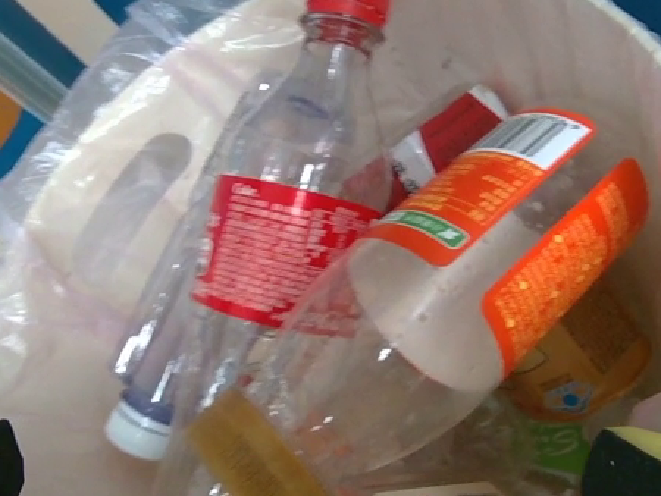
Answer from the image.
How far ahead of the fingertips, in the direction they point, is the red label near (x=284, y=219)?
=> About 10.0 cm
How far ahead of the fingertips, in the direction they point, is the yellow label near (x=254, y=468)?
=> About 4.2 cm
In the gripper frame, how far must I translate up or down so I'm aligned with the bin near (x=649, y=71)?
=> Up 4.6 cm
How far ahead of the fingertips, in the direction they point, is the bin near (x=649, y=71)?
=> About 8.6 cm
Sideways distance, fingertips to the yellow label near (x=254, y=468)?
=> Left 1.2 cm
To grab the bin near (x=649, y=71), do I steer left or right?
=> Right
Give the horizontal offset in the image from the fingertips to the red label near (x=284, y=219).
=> Left 0.5 cm
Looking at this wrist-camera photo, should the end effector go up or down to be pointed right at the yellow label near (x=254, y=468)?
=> Down
